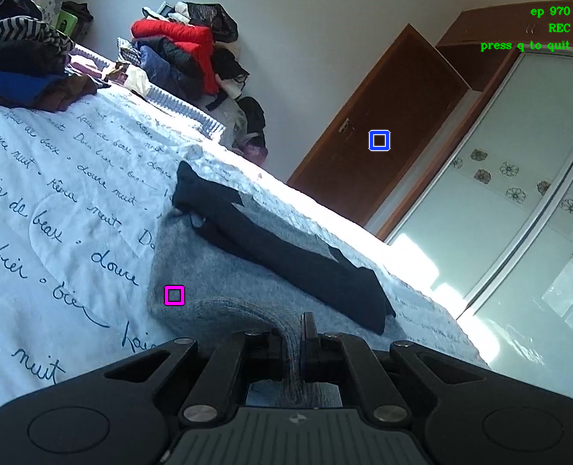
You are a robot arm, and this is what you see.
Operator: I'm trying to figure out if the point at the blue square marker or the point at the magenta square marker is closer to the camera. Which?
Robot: The point at the magenta square marker
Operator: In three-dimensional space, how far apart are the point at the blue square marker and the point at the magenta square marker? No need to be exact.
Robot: Approximately 283 cm
